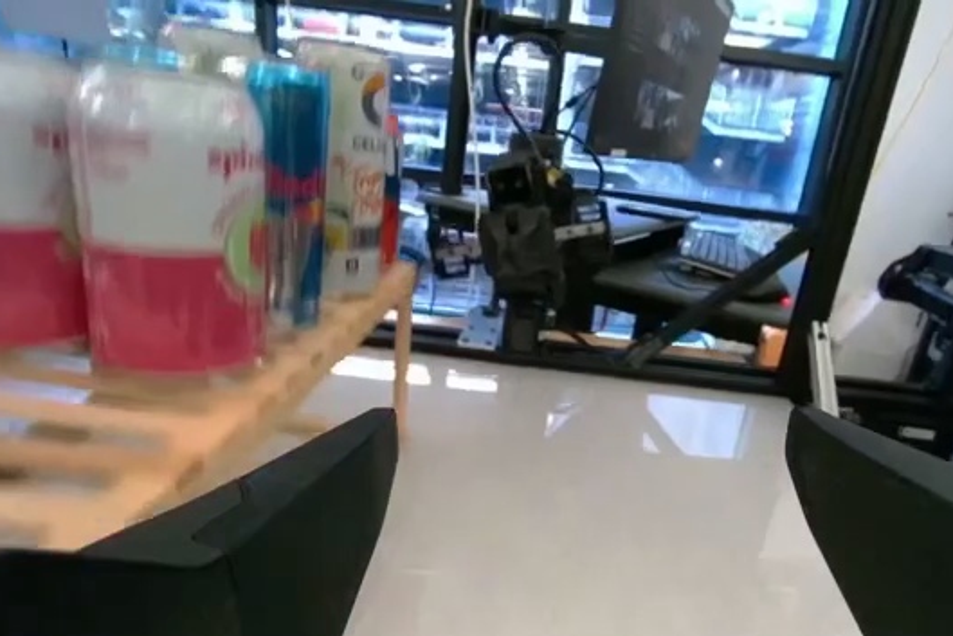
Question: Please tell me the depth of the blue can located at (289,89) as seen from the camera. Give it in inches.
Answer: 10.6 inches

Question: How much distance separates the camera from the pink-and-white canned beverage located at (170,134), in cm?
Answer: 20.2 centimeters

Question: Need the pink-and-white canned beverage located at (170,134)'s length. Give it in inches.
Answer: 4.3 inches

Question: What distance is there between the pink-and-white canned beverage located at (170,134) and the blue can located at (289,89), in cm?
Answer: 8.0 centimeters

